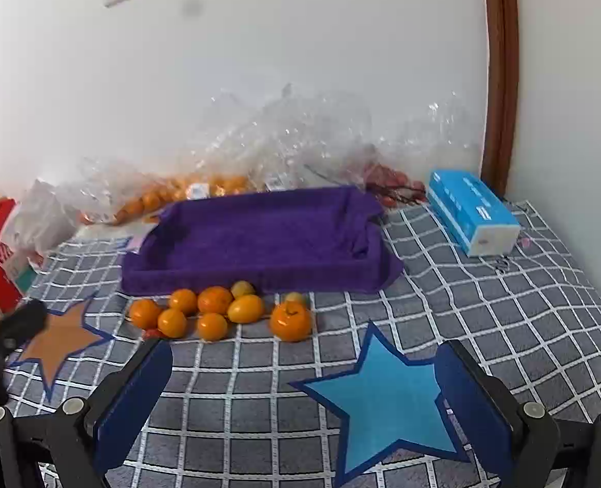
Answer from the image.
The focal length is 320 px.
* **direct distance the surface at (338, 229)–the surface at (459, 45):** 49.4 cm
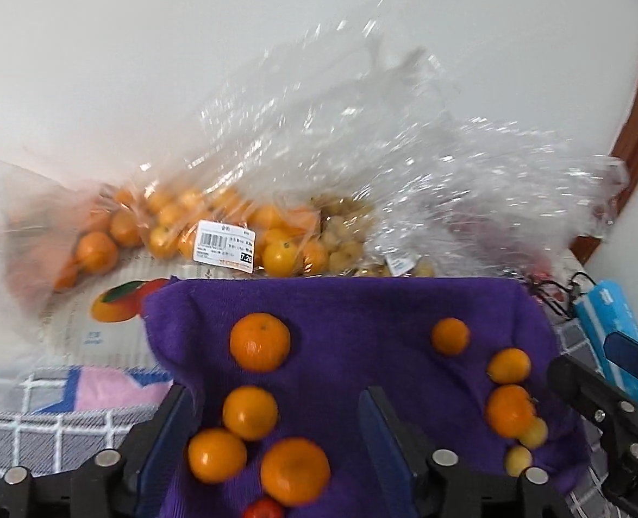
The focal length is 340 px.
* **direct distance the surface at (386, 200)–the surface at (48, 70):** 34.9 cm
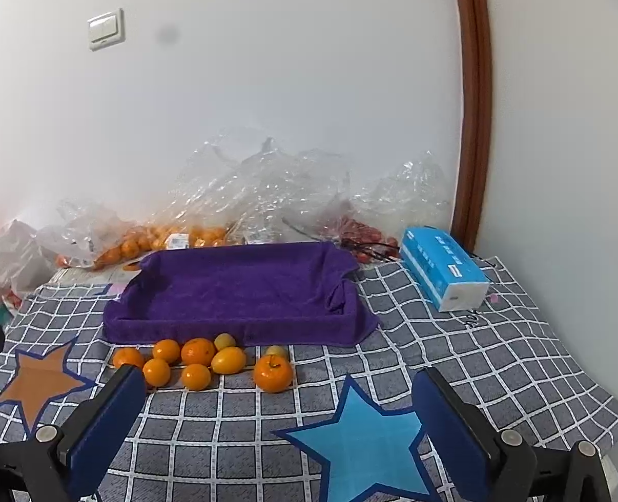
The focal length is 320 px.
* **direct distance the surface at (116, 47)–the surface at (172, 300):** 56.3 cm
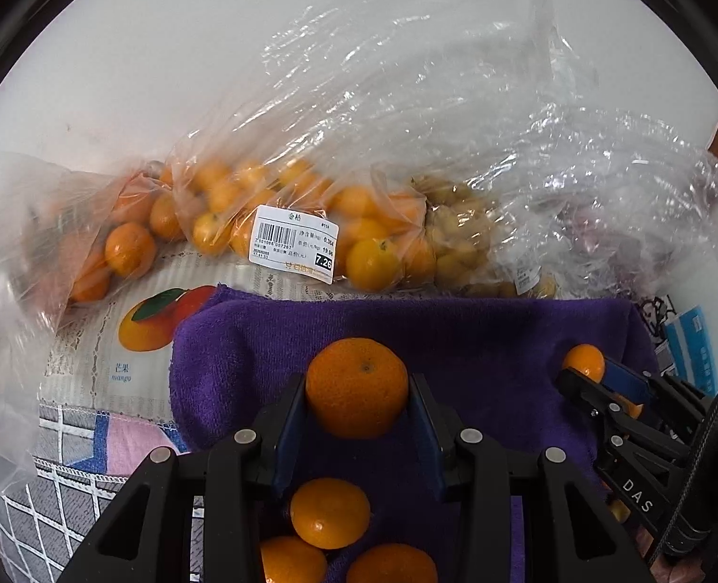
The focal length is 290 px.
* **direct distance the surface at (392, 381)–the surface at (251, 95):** 16.6 cm
